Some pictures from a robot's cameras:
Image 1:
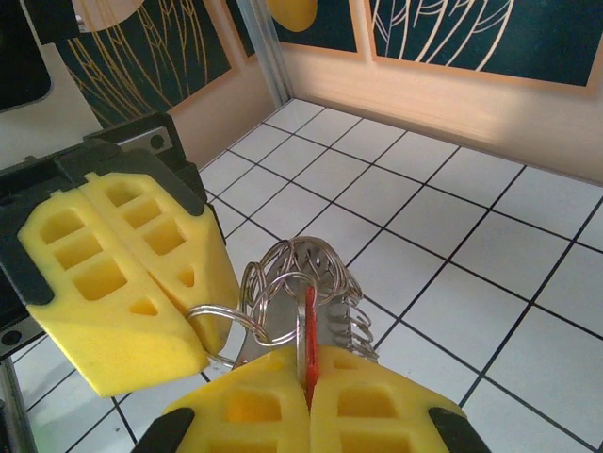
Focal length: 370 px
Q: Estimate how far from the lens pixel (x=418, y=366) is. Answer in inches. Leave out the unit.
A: 15.3
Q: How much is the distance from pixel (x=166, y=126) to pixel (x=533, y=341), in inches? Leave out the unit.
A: 15.6
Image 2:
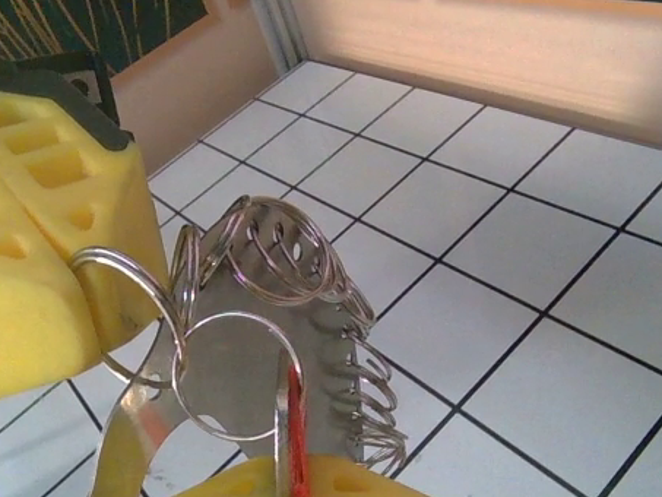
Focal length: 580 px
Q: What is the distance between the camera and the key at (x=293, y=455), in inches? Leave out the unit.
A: 3.0
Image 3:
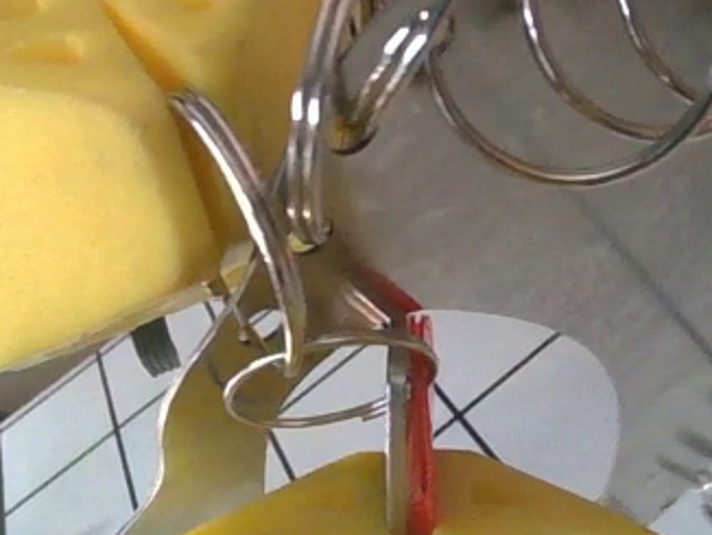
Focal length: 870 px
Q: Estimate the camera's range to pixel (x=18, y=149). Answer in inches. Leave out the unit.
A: 2.6
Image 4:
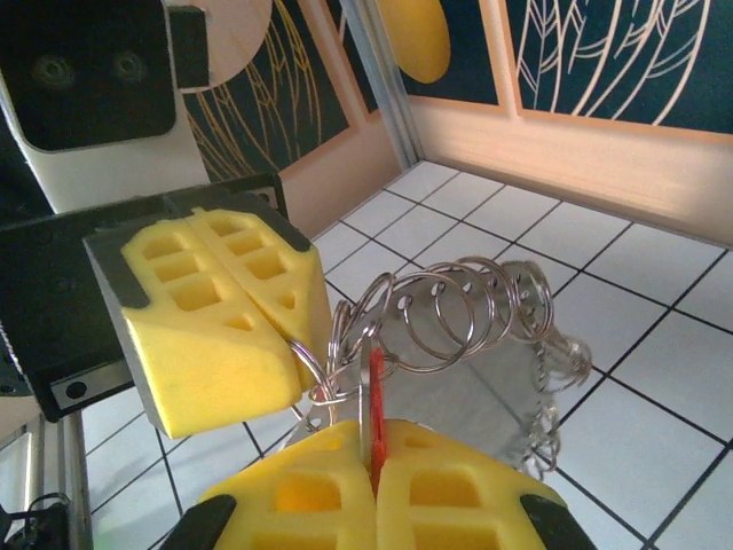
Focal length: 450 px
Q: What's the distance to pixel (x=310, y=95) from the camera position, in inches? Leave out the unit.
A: 29.4
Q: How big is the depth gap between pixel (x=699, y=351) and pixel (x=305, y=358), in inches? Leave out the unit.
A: 11.9
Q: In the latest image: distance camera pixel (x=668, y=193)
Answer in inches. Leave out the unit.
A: 20.0
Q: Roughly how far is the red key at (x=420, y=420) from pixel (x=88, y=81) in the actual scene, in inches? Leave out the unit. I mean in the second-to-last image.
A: 1.6
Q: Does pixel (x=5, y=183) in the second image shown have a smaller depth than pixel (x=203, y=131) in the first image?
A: yes
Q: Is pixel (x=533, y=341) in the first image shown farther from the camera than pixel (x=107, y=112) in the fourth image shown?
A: yes
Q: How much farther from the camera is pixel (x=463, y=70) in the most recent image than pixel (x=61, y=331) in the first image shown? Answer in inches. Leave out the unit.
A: 22.4
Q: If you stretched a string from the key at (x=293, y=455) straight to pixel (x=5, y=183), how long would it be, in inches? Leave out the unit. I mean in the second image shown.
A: 2.5
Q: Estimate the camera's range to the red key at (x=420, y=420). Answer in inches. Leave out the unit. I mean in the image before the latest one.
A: 3.1
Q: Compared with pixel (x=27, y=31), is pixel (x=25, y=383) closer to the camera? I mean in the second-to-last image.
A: no
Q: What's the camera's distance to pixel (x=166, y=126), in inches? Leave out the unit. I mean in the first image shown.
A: 6.2
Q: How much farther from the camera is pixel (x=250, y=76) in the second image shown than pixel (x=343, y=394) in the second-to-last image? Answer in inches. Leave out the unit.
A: 11.4
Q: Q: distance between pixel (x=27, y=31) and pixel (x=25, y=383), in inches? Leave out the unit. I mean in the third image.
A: 30.0
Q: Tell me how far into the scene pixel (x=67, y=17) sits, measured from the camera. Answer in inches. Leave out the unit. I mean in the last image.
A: 4.4
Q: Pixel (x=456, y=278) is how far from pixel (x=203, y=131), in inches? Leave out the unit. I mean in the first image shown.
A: 23.0
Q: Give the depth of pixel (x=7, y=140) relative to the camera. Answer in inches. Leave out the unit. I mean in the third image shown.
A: 2.5
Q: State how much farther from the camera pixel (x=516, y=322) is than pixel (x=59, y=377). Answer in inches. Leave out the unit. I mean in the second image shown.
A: 14.0
